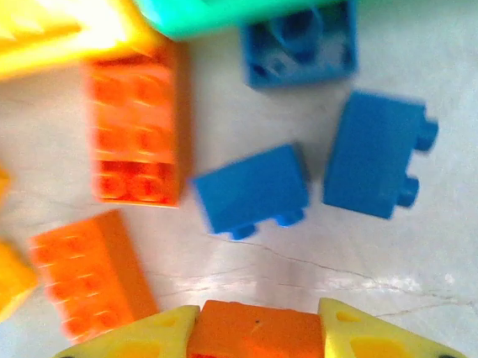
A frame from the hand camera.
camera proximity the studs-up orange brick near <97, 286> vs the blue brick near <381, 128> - the blue brick
